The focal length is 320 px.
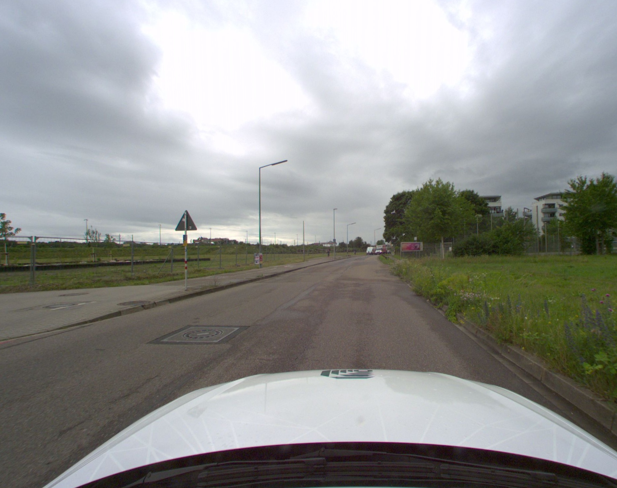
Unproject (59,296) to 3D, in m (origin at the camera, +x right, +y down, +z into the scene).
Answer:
(-7.63, 1.62, 10.76)

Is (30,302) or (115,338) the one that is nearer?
(115,338)

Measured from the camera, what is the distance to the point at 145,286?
1314 centimetres

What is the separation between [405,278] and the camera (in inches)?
587

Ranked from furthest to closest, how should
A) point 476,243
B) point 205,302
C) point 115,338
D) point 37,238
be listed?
point 476,243, point 37,238, point 205,302, point 115,338

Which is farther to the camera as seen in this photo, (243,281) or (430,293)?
(243,281)

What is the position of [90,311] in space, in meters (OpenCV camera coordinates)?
(-4.97, 1.56, 7.93)

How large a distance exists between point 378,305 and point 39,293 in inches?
451

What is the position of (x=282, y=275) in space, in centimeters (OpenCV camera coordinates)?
(-143, 191, 1953)

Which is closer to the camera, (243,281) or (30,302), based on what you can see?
(30,302)

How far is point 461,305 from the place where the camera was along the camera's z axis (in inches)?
262

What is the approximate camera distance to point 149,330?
627 centimetres

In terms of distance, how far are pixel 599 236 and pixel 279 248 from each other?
4561cm

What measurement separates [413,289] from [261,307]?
17.1 ft

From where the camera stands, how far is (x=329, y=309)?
7.94 metres

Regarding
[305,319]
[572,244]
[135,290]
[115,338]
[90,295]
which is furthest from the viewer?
[572,244]

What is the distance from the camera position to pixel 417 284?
1040cm

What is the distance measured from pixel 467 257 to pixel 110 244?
64123 mm

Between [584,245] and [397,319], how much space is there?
45.2 meters

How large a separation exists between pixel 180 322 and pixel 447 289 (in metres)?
6.45

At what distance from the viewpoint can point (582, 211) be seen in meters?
32.1

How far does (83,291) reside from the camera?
40.0ft

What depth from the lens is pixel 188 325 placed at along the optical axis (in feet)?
21.8
